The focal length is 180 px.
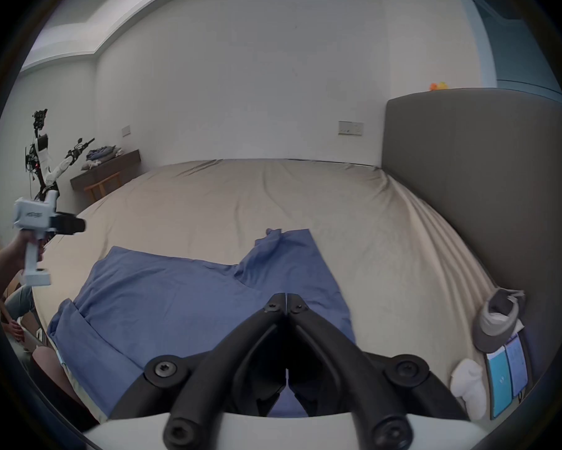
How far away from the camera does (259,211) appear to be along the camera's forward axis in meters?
0.56

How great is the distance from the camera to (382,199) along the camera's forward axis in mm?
623

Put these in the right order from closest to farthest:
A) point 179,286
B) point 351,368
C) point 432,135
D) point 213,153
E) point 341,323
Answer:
point 351,368, point 341,323, point 179,286, point 432,135, point 213,153

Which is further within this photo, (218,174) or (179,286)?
(218,174)

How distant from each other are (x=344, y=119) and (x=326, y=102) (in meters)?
0.17

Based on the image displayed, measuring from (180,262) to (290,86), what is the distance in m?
1.20

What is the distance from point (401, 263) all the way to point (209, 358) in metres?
0.42

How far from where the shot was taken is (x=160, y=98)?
1.03m

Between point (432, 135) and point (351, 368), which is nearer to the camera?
point (351, 368)

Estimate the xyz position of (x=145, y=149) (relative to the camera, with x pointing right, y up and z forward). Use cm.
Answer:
(-136.6, 73.8, 131.7)

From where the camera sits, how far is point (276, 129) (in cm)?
112.1

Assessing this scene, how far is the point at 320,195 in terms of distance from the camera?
0.67m

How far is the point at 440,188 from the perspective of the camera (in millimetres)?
466

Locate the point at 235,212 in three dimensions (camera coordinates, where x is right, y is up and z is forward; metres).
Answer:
(-0.151, 0.042, 0.570)

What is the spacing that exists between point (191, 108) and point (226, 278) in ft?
4.61

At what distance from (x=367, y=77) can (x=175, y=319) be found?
58.44 inches

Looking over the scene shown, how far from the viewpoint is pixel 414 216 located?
49.7 cm

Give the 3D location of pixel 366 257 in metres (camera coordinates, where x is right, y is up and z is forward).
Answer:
(0.193, -0.075, 0.364)

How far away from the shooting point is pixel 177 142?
4.115ft

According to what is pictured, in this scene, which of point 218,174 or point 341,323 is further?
point 218,174

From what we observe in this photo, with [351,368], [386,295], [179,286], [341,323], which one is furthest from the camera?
[179,286]

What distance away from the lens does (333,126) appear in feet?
3.43

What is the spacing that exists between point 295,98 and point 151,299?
127.5 centimetres
